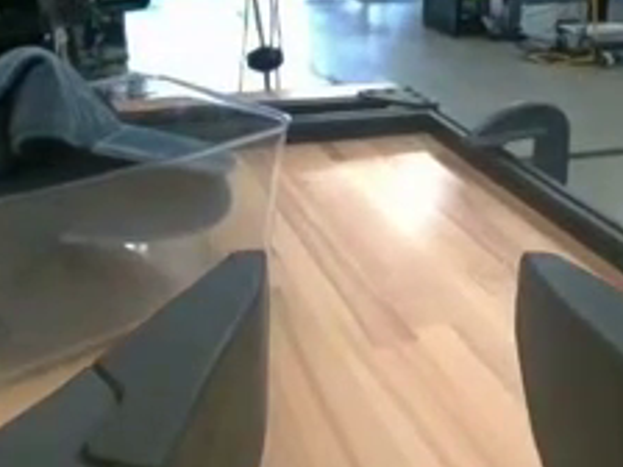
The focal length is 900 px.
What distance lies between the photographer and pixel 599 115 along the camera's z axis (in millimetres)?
3775

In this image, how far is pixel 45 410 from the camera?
6.8 cm

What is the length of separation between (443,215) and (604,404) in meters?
0.576

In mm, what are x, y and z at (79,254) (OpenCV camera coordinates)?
(-112, 9, 441)

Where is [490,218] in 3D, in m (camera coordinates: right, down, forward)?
(0.129, -0.012, 0.652)

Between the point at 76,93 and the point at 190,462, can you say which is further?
the point at 76,93

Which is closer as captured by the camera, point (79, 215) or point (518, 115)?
point (79, 215)

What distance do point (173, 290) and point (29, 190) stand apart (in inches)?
4.58

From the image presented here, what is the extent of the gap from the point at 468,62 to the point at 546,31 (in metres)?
0.631

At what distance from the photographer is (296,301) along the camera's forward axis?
53.3cm

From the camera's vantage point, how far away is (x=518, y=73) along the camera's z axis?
4.308 meters

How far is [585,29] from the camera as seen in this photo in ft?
14.896

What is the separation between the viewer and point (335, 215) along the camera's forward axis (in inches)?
25.66

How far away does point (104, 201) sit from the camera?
1.426 feet

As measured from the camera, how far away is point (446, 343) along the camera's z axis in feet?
1.621

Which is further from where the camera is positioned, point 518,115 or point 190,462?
point 518,115

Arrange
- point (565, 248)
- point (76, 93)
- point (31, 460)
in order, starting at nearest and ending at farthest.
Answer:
point (31, 460)
point (76, 93)
point (565, 248)

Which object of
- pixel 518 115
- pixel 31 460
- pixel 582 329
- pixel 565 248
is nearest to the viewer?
pixel 31 460

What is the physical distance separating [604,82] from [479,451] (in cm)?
418.9

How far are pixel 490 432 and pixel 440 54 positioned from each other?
433.4cm

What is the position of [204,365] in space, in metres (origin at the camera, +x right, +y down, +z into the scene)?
(-0.009, 0.011, 0.075)

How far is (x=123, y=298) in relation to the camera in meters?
0.478

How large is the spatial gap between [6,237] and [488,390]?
241 millimetres
